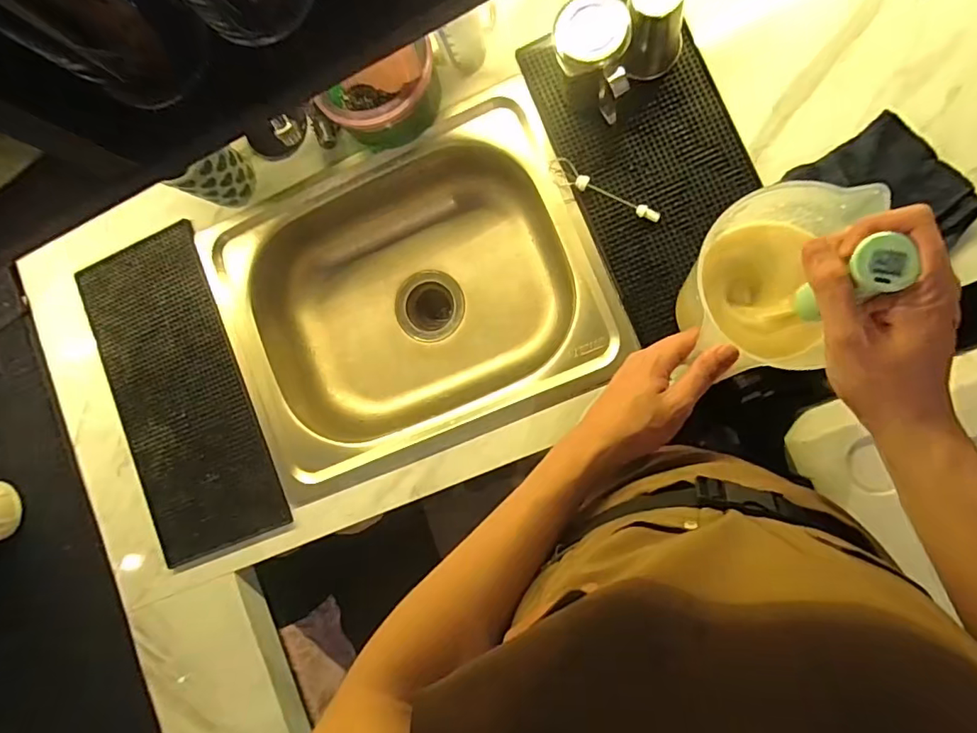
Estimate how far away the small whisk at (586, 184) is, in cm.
63.1
